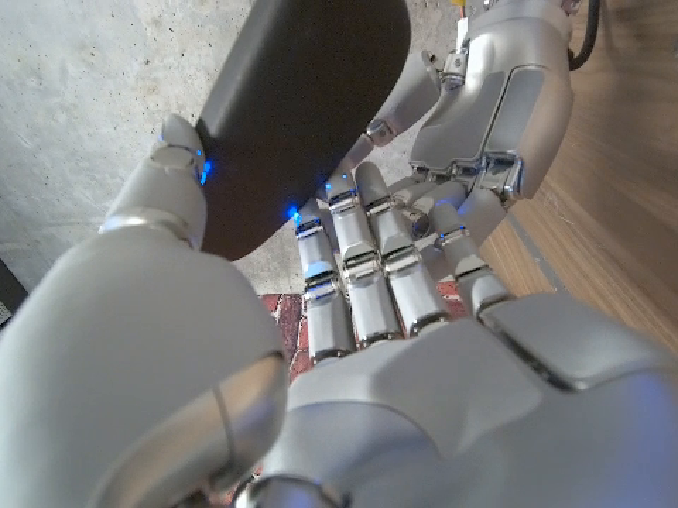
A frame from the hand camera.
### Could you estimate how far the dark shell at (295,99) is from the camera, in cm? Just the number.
11.0

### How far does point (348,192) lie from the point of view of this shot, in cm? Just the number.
13.1

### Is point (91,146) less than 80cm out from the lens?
no

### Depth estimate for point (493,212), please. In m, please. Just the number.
0.161

